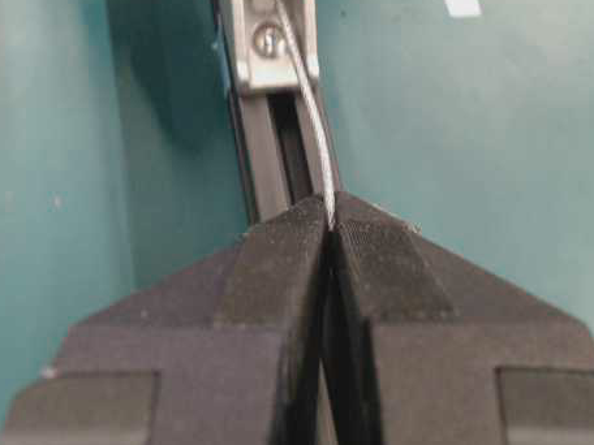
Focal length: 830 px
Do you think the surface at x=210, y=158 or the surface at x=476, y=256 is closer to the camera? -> The surface at x=476, y=256.
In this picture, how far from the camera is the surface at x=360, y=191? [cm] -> Approx. 21.9 centimeters.
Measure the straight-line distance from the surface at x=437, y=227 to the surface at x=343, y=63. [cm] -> Approx. 9.4 centimeters.
